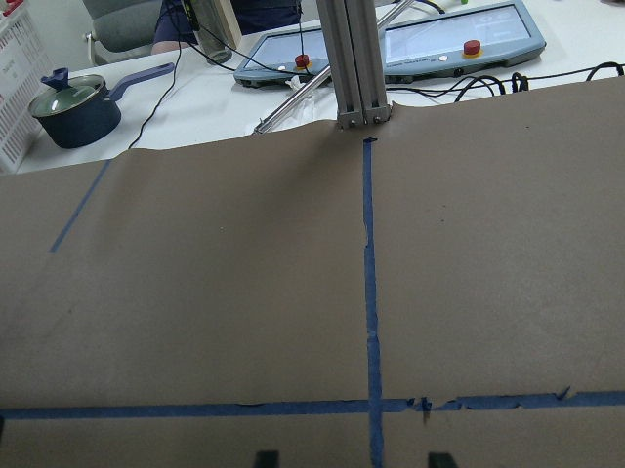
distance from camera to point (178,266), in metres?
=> approx. 0.491m
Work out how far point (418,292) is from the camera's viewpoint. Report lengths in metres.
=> approx. 0.396m
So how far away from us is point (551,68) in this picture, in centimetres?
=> approx. 77.0cm
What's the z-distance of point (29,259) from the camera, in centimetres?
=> approx. 56.2cm
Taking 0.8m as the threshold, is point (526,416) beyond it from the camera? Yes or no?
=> no
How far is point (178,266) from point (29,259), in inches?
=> approx. 8.6in
